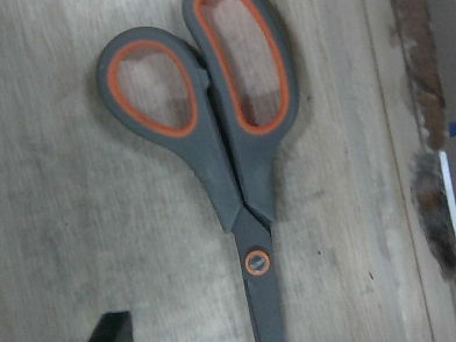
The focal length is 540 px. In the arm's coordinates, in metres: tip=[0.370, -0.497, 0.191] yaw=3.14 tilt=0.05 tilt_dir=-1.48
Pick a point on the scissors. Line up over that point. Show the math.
Scissors: pixel (229, 150)
Spot straight below the gripper: (283, 246)
Gap right in the picture ≈ -0.022 m
Gap up in the picture ≈ 0.043 m
Picture right, in the arm's axes = (cos(yaw), sin(yaw)) = (cos(3.14), sin(3.14)) = (-1.000, 0.002)
Picture up, in the arm's axes = (-sin(yaw), cos(yaw)) = (-0.002, -1.000)
Move = gap right × picture right + gap up × picture up = -0.022 × (-1.000, 0.002) + 0.043 × (-0.002, -1.000) = (0.022, -0.043) m
Goal = tip + move = (0.370, -0.497) + (0.022, -0.043) = (0.392, -0.540) m
Distance to move = √(0.022² + (-0.043)²) = 0.048 m
Lined up before the move (within 0.02 m)? 0.048 ≥ 0.02, so no
